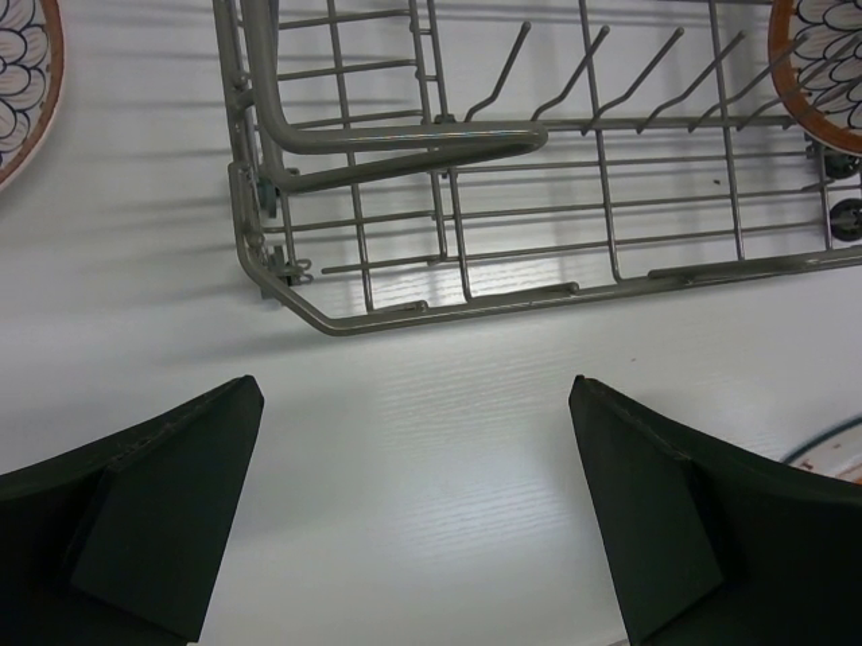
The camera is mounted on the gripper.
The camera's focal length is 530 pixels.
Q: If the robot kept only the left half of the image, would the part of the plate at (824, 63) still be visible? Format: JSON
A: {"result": "no"}
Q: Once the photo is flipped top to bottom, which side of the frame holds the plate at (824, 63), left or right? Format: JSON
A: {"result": "right"}
